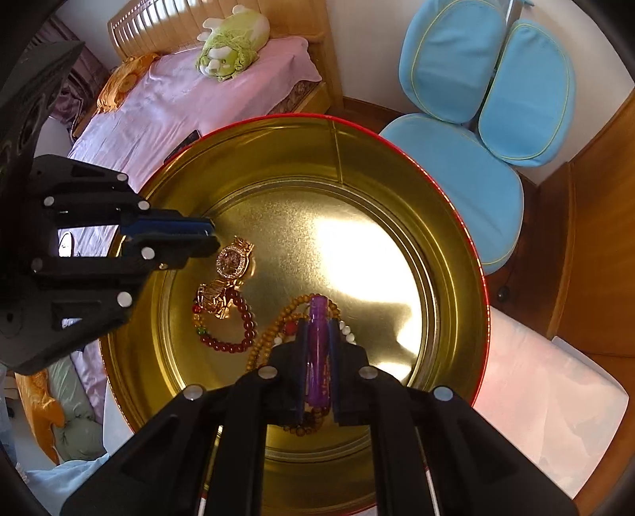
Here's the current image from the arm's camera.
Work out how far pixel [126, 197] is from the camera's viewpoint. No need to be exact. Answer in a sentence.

From where the picture was taken, pixel [126, 197] is about 4 inches away.

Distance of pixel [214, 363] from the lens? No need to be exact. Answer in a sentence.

The distance between the lens and pixel [214, 363] is 8 inches.

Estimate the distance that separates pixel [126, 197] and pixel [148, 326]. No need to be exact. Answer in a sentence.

The straight-line distance between pixel [126, 197] and pixel [148, 326] is 6 inches.

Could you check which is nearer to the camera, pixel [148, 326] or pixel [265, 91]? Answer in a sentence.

Between pixel [148, 326] and pixel [265, 91], the one more in the foreground is pixel [148, 326].

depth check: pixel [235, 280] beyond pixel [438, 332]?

yes

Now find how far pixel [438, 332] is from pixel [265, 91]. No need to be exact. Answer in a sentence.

As the crow flies, pixel [265, 91] to pixel [438, 332] is 29 inches.

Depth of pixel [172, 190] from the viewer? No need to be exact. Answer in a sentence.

The depth of pixel [172, 190] is 7 inches.

